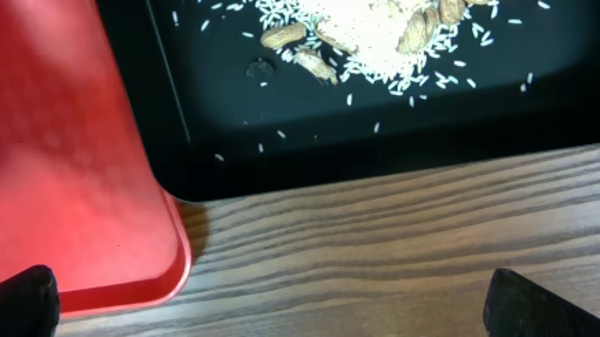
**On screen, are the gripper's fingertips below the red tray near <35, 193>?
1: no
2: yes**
2

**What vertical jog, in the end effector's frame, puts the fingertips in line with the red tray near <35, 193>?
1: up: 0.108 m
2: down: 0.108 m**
2

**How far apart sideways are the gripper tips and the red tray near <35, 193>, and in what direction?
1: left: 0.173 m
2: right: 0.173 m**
1

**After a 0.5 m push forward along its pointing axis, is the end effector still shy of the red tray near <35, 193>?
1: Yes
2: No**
2

